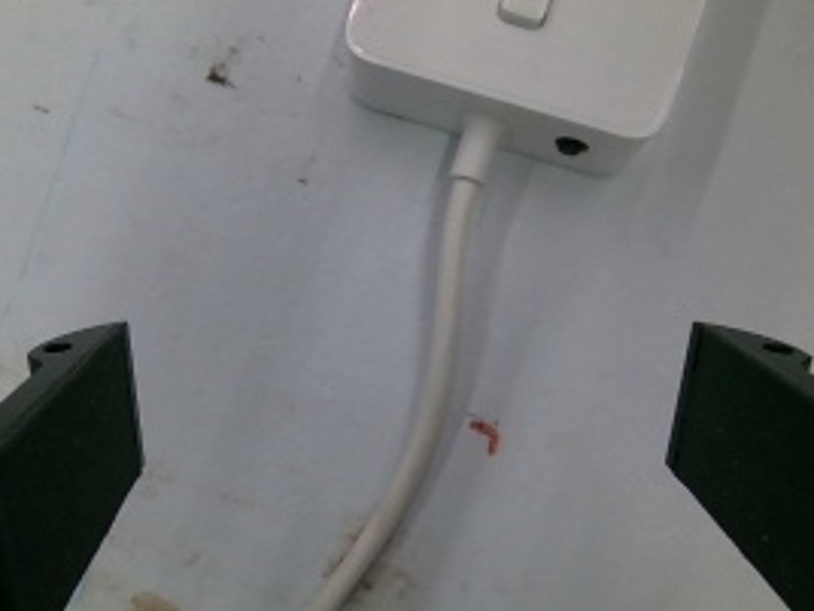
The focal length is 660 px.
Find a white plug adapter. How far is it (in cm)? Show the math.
Position in the image: (545, 56)
Edge pixels: (356, 79), (678, 79)
Size in the image = 678 - 356 = 322 px
Physical size ~ 8.3 cm
Distance from the camera = focal length * physical size / size in the image = 660 * 8.3 / 322 = 17.0 cm
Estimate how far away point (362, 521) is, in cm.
19.3
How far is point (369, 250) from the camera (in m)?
0.197
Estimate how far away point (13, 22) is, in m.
0.210
